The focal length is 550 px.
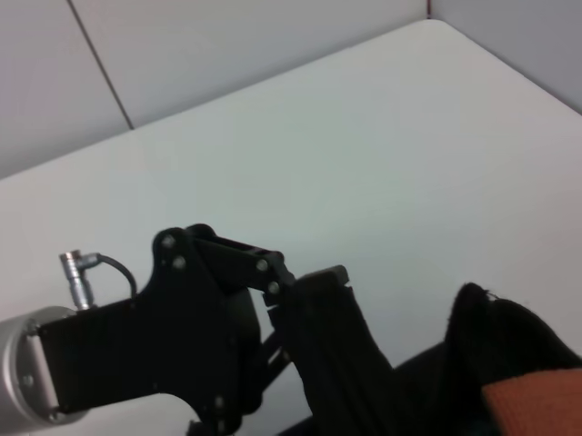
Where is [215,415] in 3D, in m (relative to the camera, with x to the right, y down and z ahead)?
(-0.031, 0.074, 0.210)

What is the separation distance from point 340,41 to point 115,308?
546 mm

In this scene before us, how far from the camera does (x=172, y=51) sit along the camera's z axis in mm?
620

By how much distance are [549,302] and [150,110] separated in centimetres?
47.8

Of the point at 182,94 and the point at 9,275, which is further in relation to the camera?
the point at 182,94

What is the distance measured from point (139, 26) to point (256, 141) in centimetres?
17.3

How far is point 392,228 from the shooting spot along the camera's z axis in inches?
18.84

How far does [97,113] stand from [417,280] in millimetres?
418

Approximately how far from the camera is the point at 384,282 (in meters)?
0.44

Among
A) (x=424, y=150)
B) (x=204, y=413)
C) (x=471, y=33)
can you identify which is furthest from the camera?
(x=471, y=33)

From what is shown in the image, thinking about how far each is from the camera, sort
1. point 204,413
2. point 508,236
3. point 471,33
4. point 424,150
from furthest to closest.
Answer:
point 471,33 > point 424,150 > point 508,236 > point 204,413

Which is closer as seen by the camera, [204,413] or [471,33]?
[204,413]

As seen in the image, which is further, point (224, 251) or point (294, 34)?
point (294, 34)

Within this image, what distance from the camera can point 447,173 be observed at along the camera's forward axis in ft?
1.69

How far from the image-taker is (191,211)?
539mm

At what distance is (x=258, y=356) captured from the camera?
0.22m

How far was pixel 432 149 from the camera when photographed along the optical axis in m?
0.54

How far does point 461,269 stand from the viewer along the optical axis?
0.44 meters

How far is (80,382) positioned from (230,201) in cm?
32.4

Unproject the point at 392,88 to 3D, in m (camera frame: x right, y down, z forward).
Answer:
(0.107, -0.148, 0.621)

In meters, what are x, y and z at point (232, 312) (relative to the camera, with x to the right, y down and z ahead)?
(-0.025, 0.036, 0.215)

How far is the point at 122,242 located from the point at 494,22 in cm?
45.7

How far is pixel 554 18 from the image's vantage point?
52.9 centimetres
